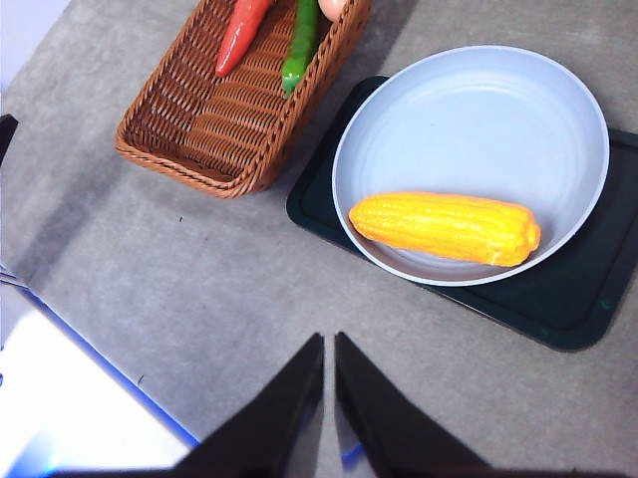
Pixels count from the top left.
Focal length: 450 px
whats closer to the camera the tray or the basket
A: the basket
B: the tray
B: the tray
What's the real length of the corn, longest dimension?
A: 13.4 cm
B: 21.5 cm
A: 13.4 cm
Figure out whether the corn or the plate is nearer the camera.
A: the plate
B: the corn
B: the corn
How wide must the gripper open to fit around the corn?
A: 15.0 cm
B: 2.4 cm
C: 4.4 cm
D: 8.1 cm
C: 4.4 cm
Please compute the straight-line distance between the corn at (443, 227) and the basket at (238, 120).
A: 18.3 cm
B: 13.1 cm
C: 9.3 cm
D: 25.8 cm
D: 25.8 cm
